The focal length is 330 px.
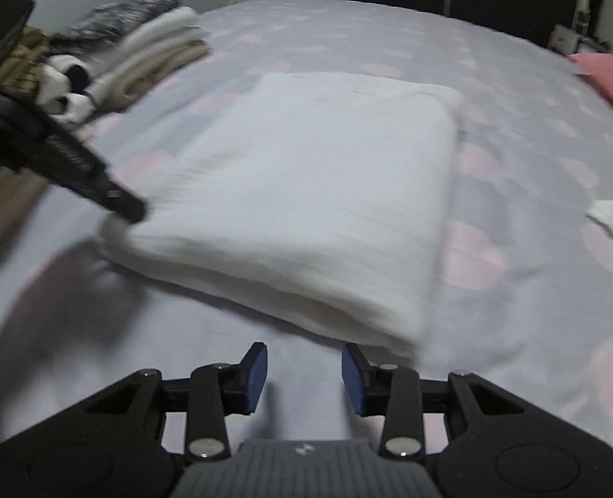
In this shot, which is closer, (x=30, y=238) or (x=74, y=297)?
(x=74, y=297)

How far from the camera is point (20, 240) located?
0.944 feet

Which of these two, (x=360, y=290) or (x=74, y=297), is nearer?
(x=360, y=290)

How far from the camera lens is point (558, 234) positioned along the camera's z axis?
26.7 cm

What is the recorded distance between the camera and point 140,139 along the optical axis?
38.5 cm

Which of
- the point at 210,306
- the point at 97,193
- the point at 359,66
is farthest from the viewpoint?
the point at 359,66

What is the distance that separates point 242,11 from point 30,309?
1.137 metres

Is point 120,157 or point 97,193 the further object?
point 120,157

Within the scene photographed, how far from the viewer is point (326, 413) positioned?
0.181m

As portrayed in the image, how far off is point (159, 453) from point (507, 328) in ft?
0.763

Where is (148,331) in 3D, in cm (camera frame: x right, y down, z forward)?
(-11.4, 5.7, 22.1)

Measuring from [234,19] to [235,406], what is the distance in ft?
3.621

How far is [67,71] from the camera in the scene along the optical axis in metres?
0.344

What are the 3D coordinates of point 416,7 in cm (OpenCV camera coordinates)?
(66.9, -150.6, 162.6)

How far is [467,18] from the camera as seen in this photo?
1528 mm

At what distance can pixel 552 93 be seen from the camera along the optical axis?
1.796 ft

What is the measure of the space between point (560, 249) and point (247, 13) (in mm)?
1117

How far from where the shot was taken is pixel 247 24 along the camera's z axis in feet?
2.585

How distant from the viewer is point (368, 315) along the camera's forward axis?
0.174 m

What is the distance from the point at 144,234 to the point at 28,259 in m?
0.188

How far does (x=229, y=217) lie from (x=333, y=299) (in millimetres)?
84

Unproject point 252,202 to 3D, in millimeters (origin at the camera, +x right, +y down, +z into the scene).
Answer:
(-34, -30, 217)

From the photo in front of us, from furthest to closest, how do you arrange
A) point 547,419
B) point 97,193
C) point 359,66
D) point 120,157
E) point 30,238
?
point 359,66 > point 120,157 > point 30,238 > point 97,193 > point 547,419
